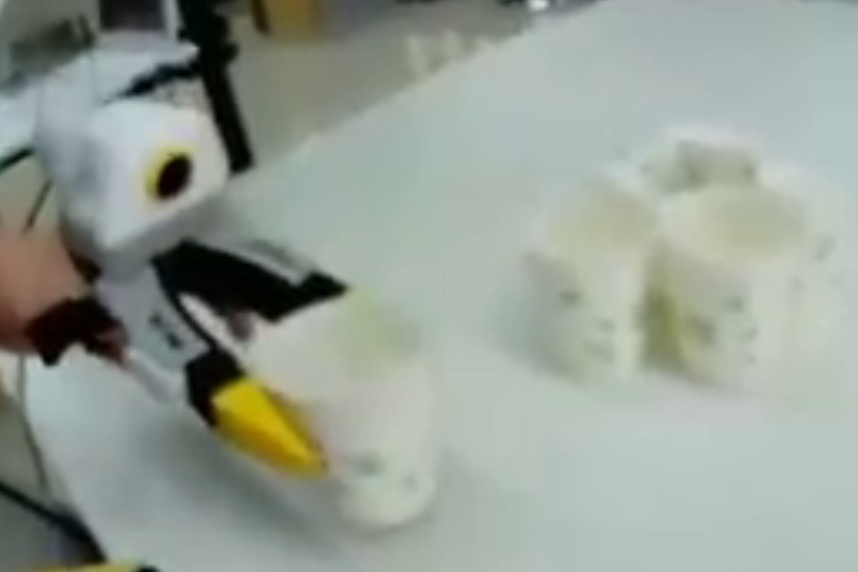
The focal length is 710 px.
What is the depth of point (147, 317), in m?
0.279
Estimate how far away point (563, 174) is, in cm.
59.9
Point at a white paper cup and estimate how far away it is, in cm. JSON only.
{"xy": [347, 367], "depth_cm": 27.6}
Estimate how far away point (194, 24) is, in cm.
74.7
